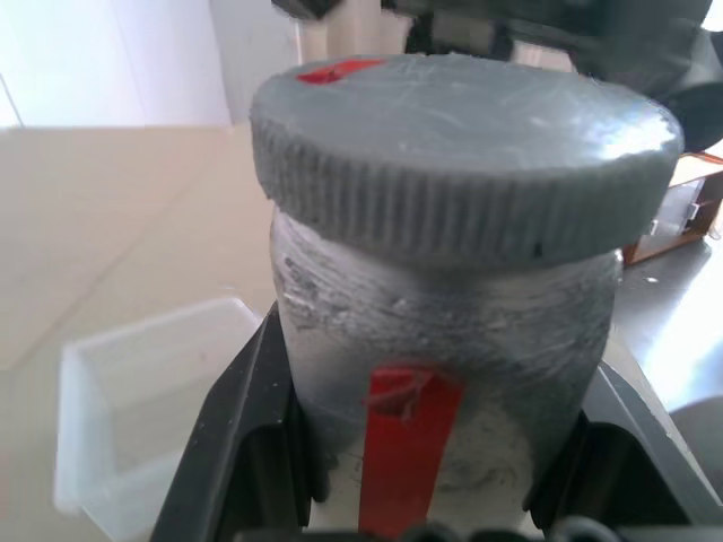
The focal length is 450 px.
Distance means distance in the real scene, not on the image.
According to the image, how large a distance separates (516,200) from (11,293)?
16.53 inches

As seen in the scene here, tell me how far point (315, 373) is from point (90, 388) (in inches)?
9.17

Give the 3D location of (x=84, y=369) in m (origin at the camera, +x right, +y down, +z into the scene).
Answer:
(-0.147, 0.052, 0.234)

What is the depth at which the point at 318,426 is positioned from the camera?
0.063 metres

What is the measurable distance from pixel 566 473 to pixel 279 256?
0.052 meters

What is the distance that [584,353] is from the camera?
0.057 m

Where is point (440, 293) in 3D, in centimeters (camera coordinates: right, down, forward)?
(0.9, 0.2, 5.4)

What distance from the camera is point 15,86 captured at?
2.565 ft

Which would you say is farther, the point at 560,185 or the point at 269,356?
the point at 269,356

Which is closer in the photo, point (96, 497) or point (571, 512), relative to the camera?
point (571, 512)

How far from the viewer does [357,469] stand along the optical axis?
0.062m

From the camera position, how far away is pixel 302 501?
0.219 feet

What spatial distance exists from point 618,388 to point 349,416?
0.042 m

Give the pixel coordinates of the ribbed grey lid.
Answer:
[462,154]

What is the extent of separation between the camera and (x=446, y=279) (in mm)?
53

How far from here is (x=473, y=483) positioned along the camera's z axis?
0.202 ft

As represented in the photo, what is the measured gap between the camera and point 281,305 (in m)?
0.061
